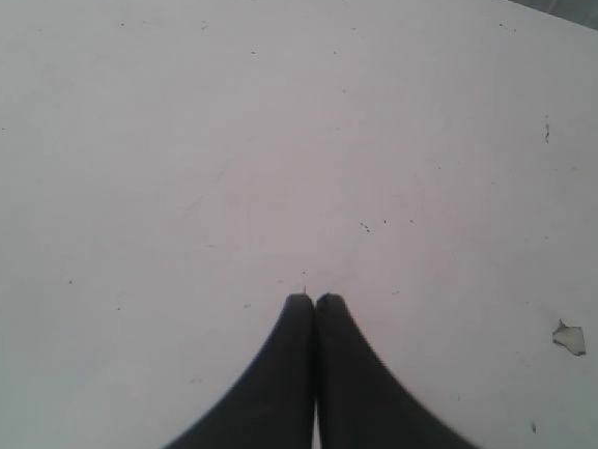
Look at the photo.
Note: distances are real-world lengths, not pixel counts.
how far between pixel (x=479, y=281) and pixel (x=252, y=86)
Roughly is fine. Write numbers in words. twenty-three centimetres
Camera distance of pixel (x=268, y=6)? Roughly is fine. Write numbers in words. fifty-one centimetres
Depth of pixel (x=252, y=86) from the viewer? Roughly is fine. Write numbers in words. forty-two centimetres
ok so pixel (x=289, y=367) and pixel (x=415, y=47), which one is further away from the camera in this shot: pixel (x=415, y=47)
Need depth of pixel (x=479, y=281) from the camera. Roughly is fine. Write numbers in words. thirty-three centimetres
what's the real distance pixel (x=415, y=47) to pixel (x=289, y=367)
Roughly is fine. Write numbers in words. forty-nine centimetres
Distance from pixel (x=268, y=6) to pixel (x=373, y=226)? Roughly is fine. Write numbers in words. twenty-nine centimetres
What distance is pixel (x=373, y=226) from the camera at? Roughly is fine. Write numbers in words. thirty-four centimetres
